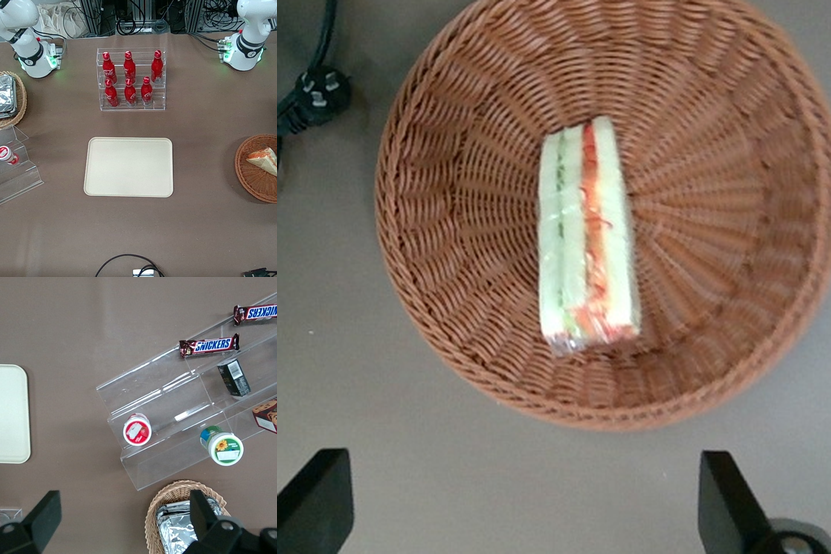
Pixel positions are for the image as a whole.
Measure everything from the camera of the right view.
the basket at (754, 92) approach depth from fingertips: 9.1 inches.
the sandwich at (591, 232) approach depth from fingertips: 7.1 inches.
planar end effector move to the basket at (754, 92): 5.0 inches right, 5.0 inches up.
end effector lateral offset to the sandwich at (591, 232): 0.9 inches right.
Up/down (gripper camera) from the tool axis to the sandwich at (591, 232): Up.
